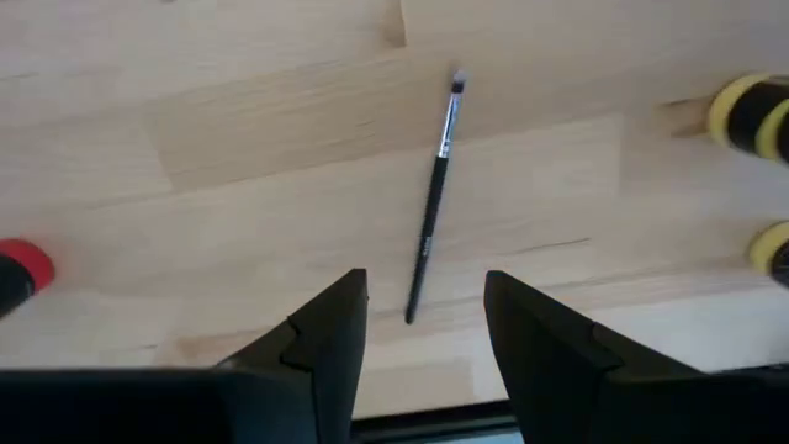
[INFO] the thin dark paintbrush from gripper fingertips: 0.104 metres
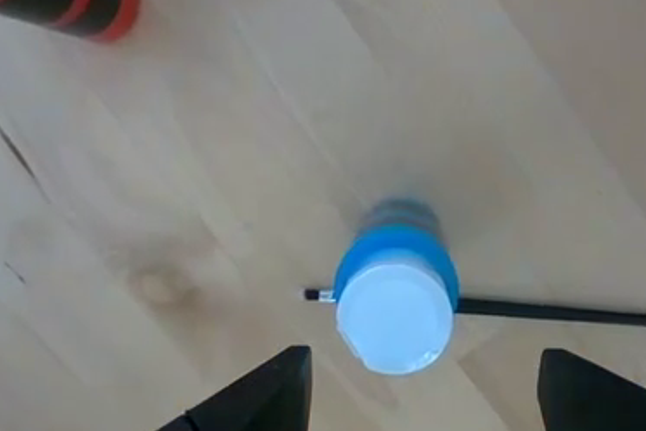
[INFO] the blue paint bottle @ (395, 289) from gripper fingertips: 0.024 metres
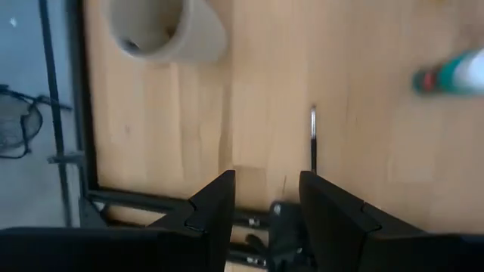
[INFO] the teal-capped pot @ (454, 75) from gripper fingertips: 0.178 metres
